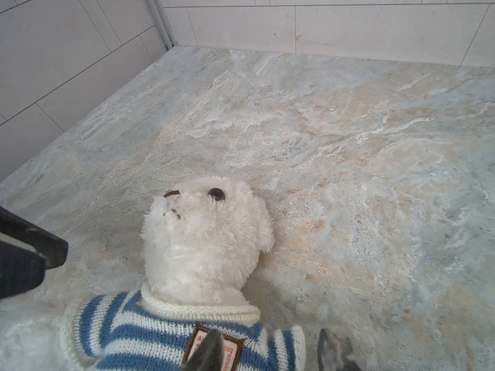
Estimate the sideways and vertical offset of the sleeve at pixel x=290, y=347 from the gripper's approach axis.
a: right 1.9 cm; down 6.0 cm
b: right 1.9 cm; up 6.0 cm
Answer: a
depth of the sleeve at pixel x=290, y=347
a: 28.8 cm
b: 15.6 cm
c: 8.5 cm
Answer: b
